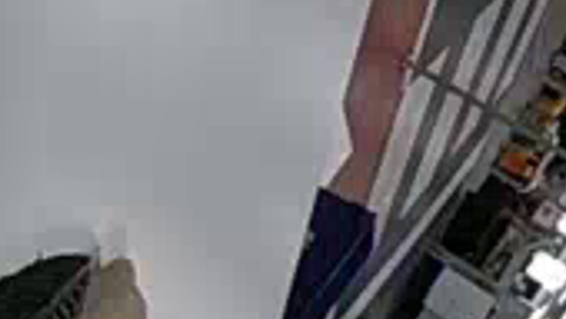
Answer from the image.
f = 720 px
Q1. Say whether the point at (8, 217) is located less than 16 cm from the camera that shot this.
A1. No.

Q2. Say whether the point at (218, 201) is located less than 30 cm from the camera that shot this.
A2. No.

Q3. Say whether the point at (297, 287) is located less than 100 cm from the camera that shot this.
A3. No.

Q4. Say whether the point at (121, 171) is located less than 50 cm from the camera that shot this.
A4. Yes.

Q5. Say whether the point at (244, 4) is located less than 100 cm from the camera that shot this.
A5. Yes.

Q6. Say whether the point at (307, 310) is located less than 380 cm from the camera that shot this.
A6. Yes.

